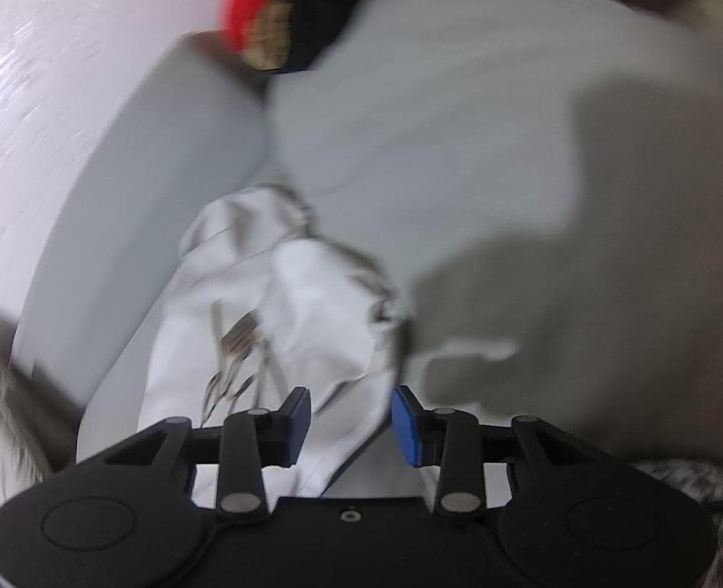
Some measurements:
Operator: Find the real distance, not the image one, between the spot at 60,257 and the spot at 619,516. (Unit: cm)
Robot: Somewhere around 75.9 centimetres.
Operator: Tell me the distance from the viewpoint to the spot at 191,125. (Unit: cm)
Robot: Roughly 47.9 centimetres from the viewpoint.
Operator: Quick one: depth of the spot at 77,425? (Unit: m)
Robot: I'd say 0.709 metres.
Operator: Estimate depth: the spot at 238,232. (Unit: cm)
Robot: Estimated at 39.0 centimetres.
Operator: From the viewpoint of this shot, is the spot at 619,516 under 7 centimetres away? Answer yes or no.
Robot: Yes.
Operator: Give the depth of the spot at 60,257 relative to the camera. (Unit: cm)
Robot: Approximately 51.7 centimetres.
